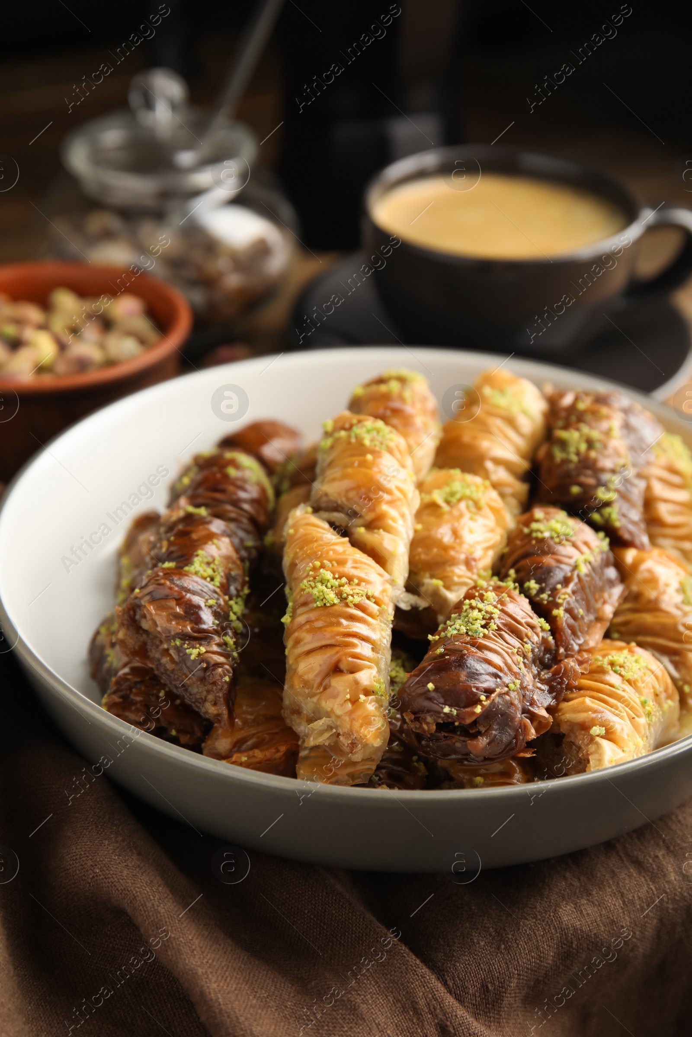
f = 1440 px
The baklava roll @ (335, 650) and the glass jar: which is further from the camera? glass jar
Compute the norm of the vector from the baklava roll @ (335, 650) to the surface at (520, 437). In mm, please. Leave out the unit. 102
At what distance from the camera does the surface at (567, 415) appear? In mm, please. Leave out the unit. 424
